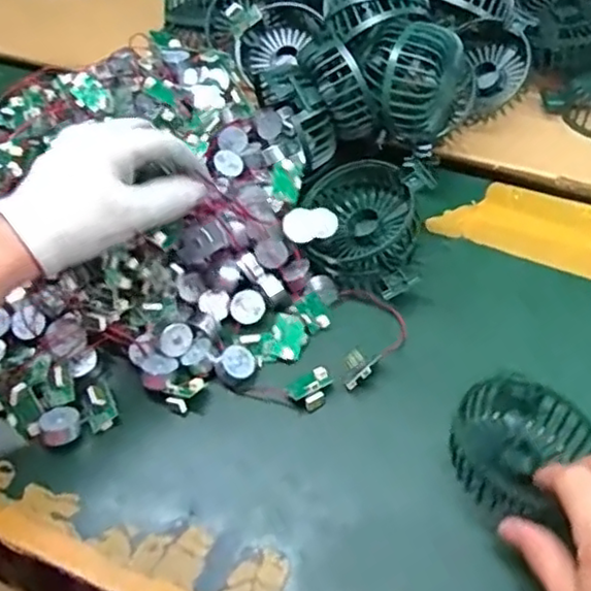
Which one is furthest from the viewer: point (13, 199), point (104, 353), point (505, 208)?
point (505, 208)

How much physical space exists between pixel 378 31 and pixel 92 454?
375 mm

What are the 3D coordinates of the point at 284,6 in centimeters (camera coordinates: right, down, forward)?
(-1.1, -26.8, 58.6)

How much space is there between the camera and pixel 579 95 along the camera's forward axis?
0.552 m

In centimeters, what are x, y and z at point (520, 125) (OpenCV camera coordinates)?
(20.1, -15.2, 55.5)

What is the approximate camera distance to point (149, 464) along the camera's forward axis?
476mm

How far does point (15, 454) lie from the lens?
18.28 inches

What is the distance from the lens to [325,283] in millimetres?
482

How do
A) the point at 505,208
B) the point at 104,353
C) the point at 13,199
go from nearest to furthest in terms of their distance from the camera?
the point at 13,199, the point at 104,353, the point at 505,208

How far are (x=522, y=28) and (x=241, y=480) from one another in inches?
16.73

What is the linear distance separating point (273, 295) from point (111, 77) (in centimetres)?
23.0

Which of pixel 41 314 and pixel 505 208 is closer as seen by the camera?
pixel 41 314

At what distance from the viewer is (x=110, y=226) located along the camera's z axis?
1.267 feet

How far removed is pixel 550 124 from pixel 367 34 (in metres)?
0.186

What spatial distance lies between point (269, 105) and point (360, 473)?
301 millimetres

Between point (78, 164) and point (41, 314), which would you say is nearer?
point (78, 164)

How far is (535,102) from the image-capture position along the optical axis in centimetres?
55.4

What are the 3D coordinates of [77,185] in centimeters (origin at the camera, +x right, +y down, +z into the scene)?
(-12.2, -6.4, 38.4)

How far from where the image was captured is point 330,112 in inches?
19.55

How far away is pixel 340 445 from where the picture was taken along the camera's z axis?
1.517 ft

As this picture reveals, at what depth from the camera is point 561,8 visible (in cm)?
55.6

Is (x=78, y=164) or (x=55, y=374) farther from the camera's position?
(x=55, y=374)

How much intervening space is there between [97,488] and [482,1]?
1.619 feet
